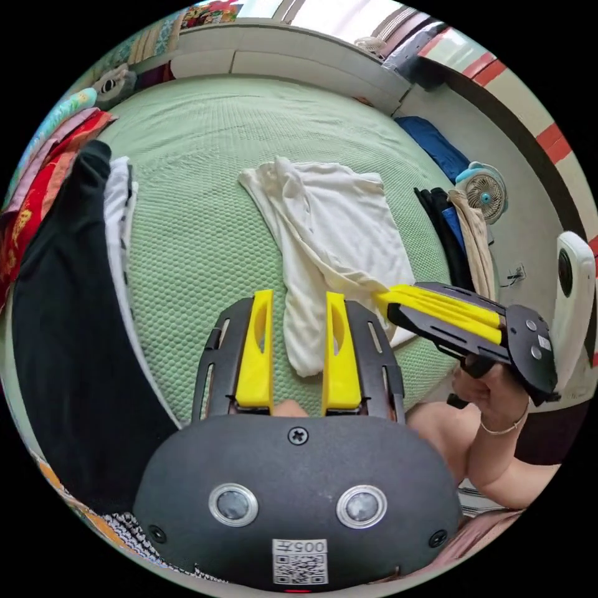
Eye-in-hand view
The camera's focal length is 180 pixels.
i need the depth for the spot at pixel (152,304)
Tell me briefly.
I'd say 5.7 in.
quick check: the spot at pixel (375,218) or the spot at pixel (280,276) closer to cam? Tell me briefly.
The nearer one is the spot at pixel (280,276).
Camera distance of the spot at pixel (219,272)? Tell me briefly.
I'd estimate 6.9 in.
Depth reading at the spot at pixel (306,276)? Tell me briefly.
Approximately 8.0 in.
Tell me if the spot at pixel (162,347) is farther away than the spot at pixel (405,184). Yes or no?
No.
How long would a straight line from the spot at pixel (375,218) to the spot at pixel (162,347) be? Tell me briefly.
About 14.5 in apart.
